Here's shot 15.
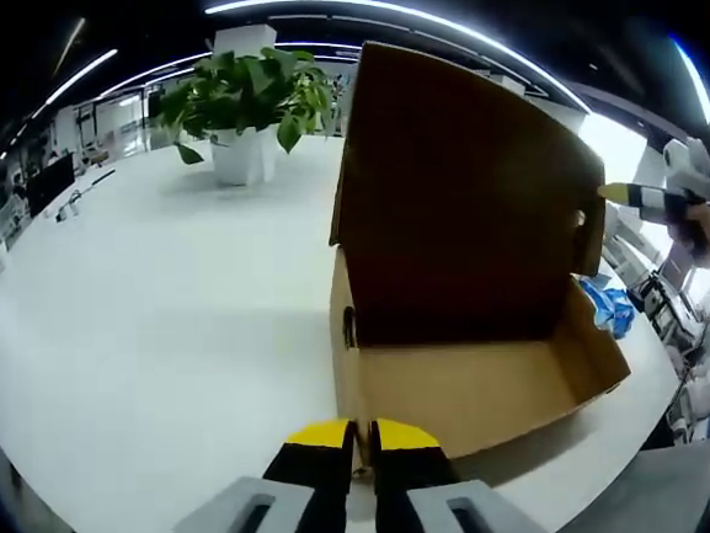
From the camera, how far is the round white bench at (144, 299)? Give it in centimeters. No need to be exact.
Estimated at 23 centimetres.
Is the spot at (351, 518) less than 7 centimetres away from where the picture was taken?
no
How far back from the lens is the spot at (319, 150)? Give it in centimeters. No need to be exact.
Maybe 76 centimetres.
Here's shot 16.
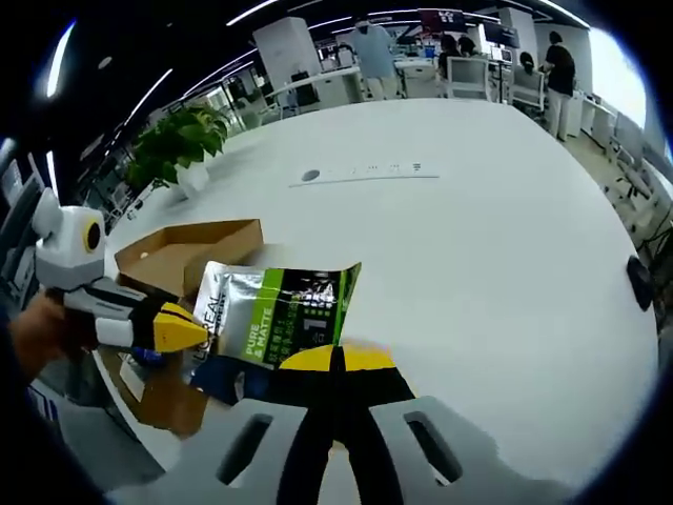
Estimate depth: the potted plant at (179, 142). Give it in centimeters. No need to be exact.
45 centimetres.
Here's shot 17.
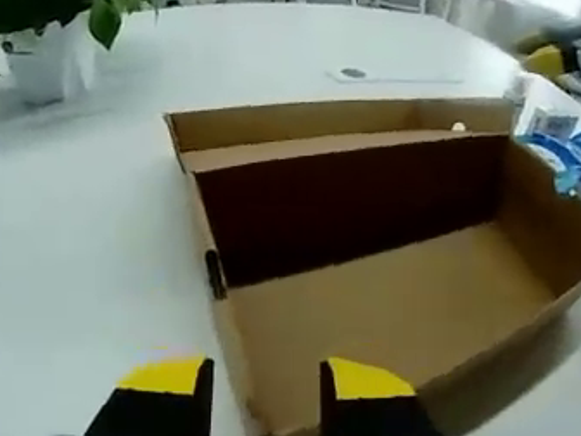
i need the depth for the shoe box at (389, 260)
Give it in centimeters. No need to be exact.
Roughly 29 centimetres from the viewpoint.
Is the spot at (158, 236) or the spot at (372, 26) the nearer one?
Should be the spot at (158, 236).
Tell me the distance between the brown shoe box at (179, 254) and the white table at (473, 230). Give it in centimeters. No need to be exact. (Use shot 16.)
Around 47 centimetres, point to point.
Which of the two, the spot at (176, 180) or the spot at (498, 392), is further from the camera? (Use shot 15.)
The spot at (176, 180) is farther.
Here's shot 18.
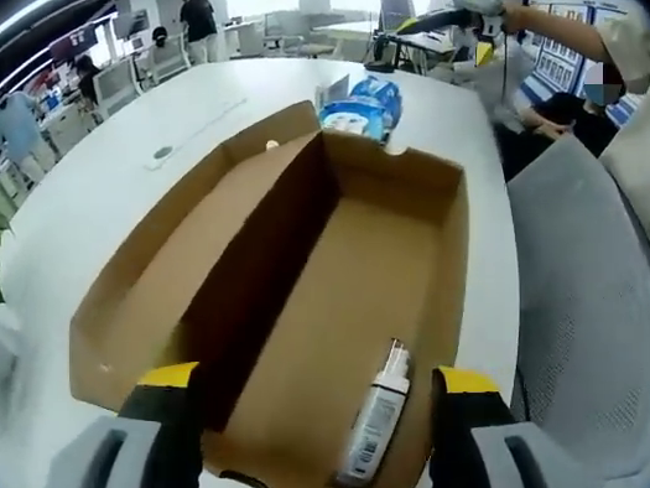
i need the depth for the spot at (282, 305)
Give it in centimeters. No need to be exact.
The camera is 23 centimetres from the spot at (282, 305).
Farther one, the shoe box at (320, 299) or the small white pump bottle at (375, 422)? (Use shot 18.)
The shoe box sits farther back.
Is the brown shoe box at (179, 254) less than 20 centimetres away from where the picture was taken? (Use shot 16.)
no
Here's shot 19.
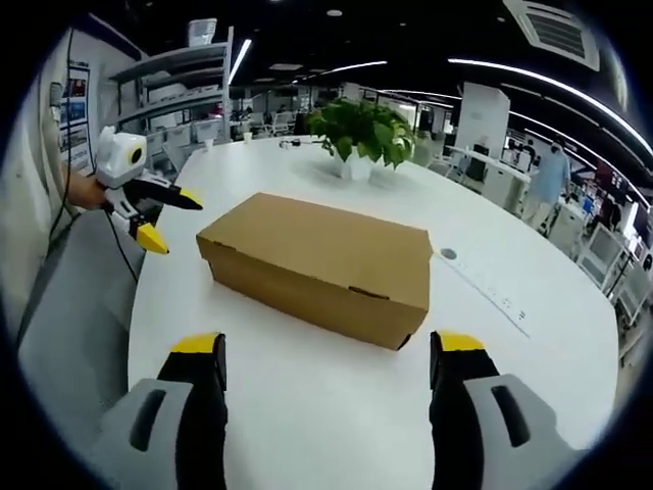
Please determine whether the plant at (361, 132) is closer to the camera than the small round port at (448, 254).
no
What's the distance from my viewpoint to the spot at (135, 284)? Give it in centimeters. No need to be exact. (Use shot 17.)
It's about 25 centimetres away.
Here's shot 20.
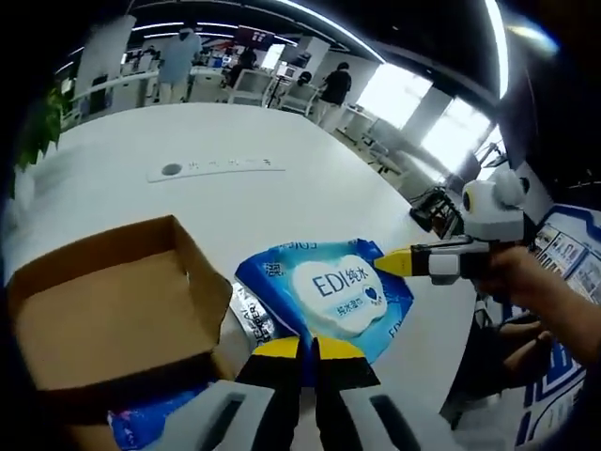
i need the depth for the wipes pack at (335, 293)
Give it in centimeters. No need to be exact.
Estimated at 15 centimetres.
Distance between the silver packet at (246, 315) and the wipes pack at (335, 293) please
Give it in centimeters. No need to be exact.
About 10 centimetres.
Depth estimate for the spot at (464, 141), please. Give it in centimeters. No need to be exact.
256 centimetres or so.
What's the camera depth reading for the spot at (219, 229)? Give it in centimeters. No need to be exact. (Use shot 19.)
27 centimetres from the camera.
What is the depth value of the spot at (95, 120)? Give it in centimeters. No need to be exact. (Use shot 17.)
41 centimetres from the camera.
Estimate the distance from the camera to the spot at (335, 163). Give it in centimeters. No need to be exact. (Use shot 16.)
Approximately 45 centimetres.
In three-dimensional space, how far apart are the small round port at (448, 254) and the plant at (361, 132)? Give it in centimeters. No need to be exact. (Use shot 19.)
Around 43 centimetres.
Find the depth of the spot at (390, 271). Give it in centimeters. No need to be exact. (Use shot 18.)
25 centimetres from the camera.
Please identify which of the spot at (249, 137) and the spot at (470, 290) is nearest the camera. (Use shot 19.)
The closer one is the spot at (470, 290).
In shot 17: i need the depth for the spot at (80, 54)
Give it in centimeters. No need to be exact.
Looks like 43 centimetres.
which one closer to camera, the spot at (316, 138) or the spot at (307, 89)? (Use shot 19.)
Should be the spot at (316, 138).
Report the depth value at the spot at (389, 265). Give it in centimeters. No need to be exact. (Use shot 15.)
It's 20 centimetres away.
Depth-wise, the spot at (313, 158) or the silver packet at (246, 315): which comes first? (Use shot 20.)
Looks like the silver packet at (246, 315).
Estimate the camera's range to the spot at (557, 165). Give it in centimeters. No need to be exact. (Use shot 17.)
I'd estimate 35 centimetres.
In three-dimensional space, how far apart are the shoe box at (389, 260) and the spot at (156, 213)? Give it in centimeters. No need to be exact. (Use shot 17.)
Straight line: 20 centimetres.
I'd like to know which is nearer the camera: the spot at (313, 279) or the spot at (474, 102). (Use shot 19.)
It looks like the spot at (313, 279) is nearer.
